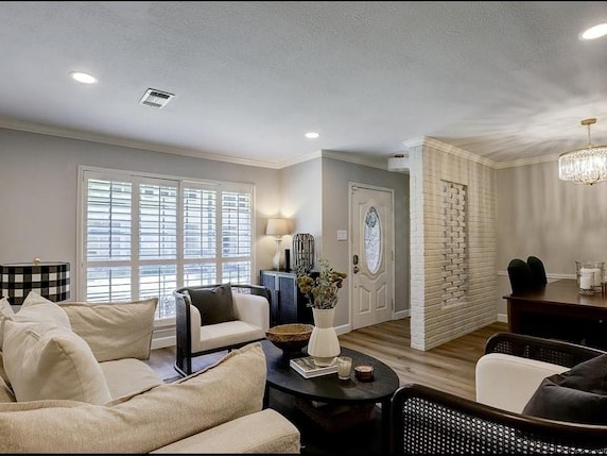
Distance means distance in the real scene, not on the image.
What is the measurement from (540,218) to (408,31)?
4.19 metres

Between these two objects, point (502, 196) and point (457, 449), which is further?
point (502, 196)

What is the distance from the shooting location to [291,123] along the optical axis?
3420mm

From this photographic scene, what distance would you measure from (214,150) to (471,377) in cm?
365

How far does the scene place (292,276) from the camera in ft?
13.8

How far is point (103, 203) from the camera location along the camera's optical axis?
3786 millimetres

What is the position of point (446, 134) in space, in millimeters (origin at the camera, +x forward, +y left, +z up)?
(3777, -1533, 1000)

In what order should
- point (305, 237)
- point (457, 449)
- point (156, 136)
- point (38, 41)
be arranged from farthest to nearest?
point (305, 237) > point (156, 136) > point (38, 41) > point (457, 449)

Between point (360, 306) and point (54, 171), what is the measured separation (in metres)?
3.83

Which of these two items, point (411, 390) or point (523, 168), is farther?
point (523, 168)

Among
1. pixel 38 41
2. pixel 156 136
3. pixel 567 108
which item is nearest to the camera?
pixel 38 41

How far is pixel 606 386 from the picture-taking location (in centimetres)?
115

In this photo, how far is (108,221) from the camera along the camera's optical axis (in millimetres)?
3814

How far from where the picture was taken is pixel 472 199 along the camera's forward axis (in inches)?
186

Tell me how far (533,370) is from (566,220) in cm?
401

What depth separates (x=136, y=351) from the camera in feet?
7.95

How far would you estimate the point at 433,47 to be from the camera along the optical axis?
2021 mm

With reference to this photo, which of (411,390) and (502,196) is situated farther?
(502,196)

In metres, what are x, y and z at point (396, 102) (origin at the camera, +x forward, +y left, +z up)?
(2.88, -0.76, 1.02)

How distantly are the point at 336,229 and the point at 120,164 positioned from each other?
2622 millimetres

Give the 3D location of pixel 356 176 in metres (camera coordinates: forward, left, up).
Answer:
(4.92, -0.73, 0.71)

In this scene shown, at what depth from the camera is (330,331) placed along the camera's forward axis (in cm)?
213

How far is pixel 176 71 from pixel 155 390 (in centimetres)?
205
